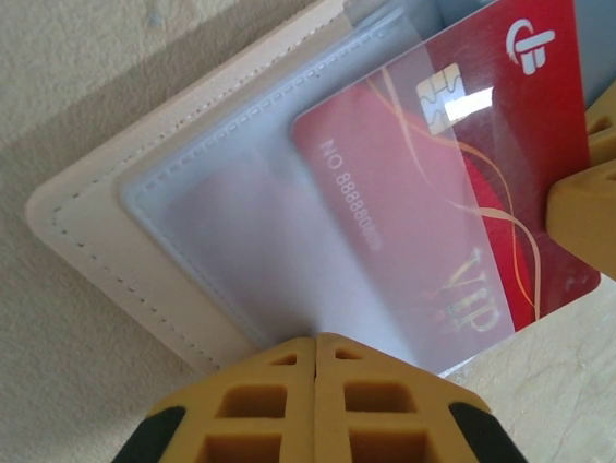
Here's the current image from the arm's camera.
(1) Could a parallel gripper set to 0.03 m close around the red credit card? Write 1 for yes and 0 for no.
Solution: 0
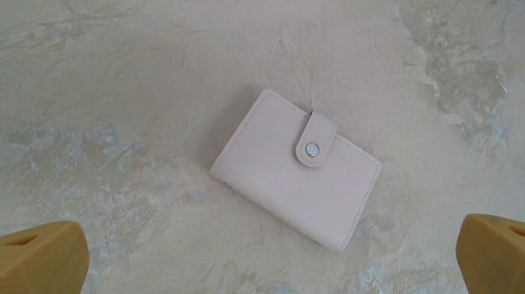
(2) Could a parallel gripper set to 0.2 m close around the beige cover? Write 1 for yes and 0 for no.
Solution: 1
